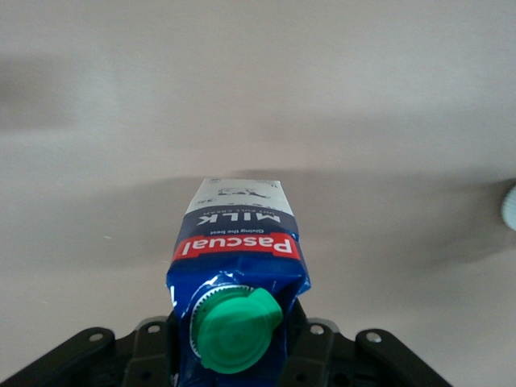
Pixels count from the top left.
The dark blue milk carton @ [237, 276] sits 4.9 inches from the camera.
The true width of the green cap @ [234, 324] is 1.2 inches.
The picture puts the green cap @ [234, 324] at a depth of 4.6 inches.
